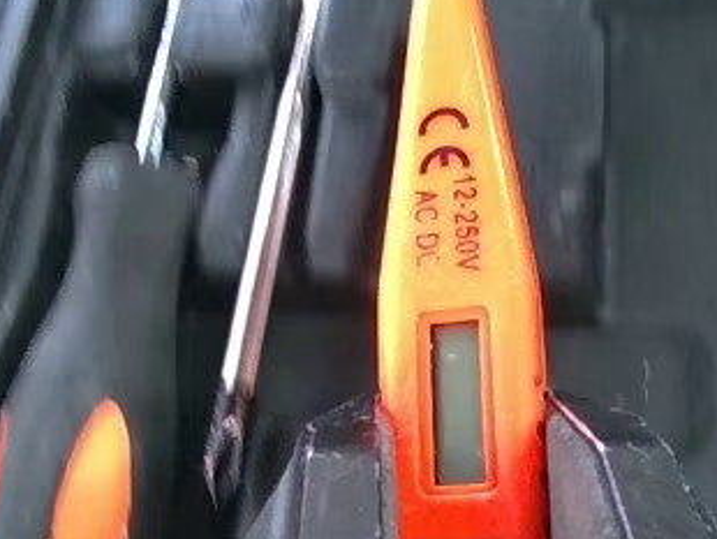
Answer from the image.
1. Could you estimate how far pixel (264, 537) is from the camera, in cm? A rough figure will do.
7
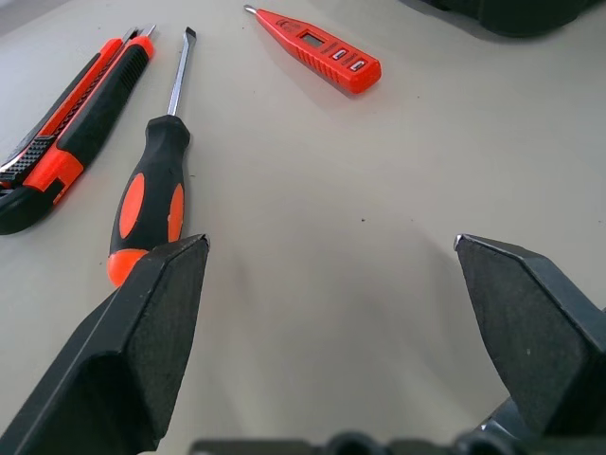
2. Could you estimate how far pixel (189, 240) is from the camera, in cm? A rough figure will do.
9
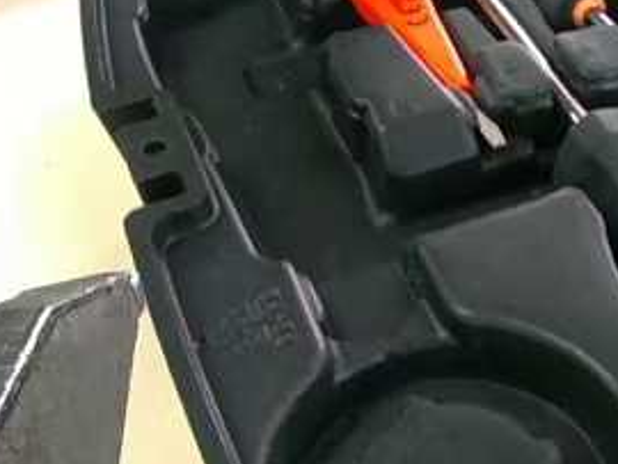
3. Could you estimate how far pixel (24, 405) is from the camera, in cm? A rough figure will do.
7
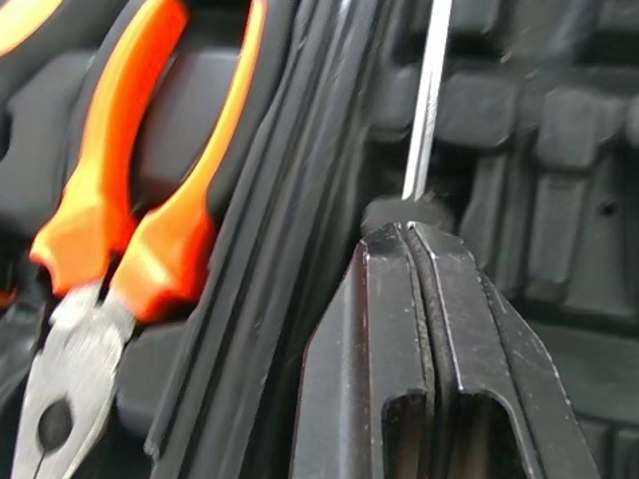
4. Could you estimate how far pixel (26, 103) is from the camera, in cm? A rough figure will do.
15
